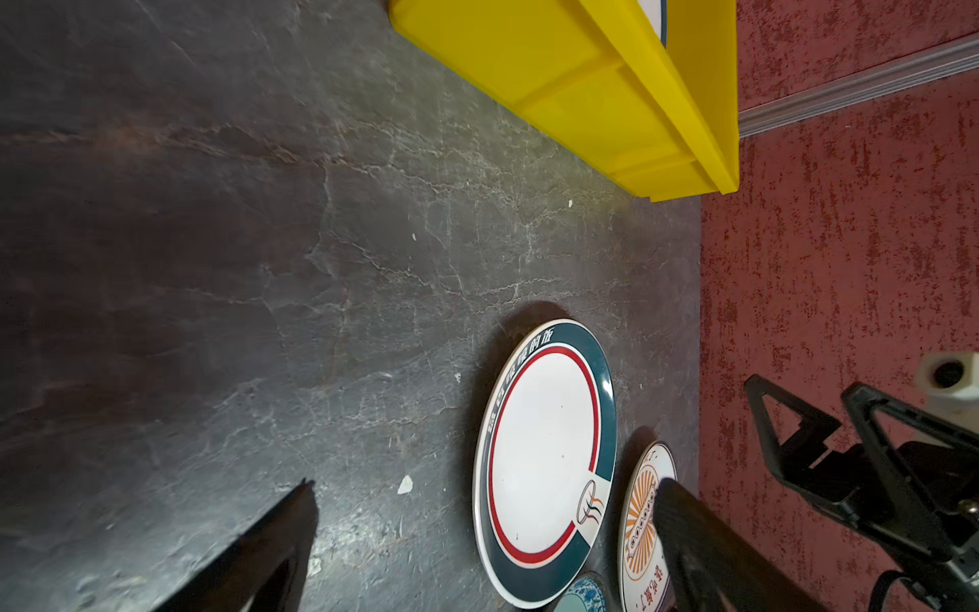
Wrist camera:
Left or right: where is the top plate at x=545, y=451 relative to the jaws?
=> right
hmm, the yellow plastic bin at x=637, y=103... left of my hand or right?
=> right
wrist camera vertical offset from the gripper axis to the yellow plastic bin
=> up by 0.096 meters
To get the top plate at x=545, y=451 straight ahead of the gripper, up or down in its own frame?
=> down
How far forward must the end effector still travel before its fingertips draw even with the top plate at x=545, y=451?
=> 0.125 meters
